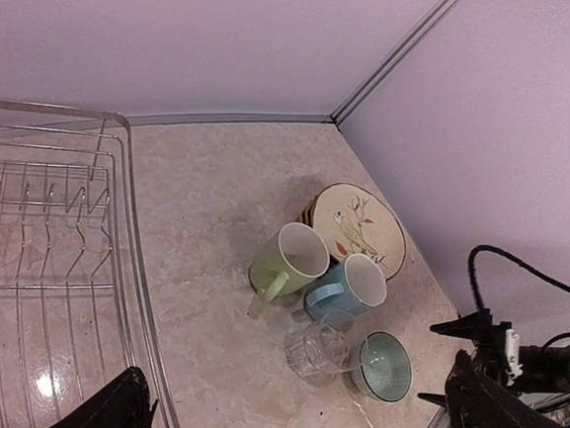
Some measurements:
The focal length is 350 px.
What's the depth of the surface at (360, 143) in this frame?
98cm.

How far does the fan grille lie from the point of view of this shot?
Not visible.

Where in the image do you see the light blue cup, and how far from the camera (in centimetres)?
(349, 288), 45cm

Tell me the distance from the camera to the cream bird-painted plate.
62cm.

